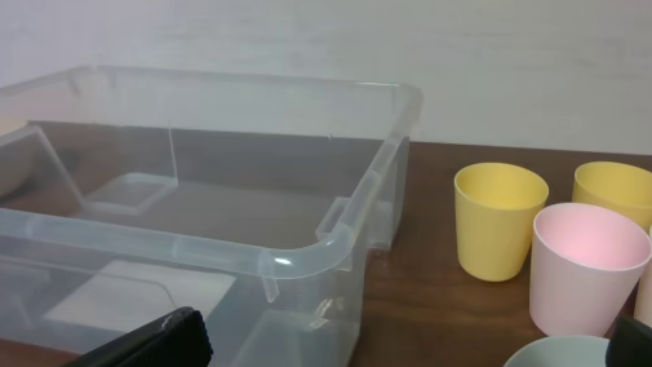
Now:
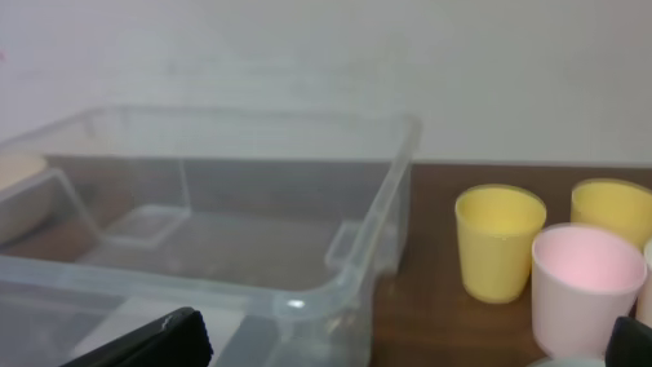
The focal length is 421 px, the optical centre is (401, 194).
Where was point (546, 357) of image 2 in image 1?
[544, 335]
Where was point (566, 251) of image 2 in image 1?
[569, 227]
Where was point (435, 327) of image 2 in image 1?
[429, 304]
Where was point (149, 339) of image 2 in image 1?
on the gripper
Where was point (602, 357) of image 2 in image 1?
[603, 337]
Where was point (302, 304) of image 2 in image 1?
[289, 262]
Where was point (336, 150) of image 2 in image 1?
[332, 120]
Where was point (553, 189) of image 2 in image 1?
[554, 173]
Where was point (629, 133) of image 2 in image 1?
[633, 118]
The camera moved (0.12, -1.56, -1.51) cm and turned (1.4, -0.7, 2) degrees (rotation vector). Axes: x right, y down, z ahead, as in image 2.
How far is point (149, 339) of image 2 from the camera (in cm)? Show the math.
In image 1: it moves with the camera, so can't triangulate
Depth by eye ≈ 8.0 cm
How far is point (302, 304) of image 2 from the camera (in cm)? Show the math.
In image 1: (289, 262)
Lens distortion: small
Corrected for the turn = (289, 262) rotated by (-1.4, 0.7, -2) degrees = (297, 276)
Disparity in y = 276 − 304 = -28 px
Pixels from centre = 276 − 194 = 82 px
Depth = (focal length × move down − pixels from centre × move ahead) ÷ disparity = (421 × (-1.56) − 82 × (-1.51)) ÷ (-28) = (-656.76 − (-123.82)) ÷ (-28) = -532.94 ÷ (-28) = 19.0 cm
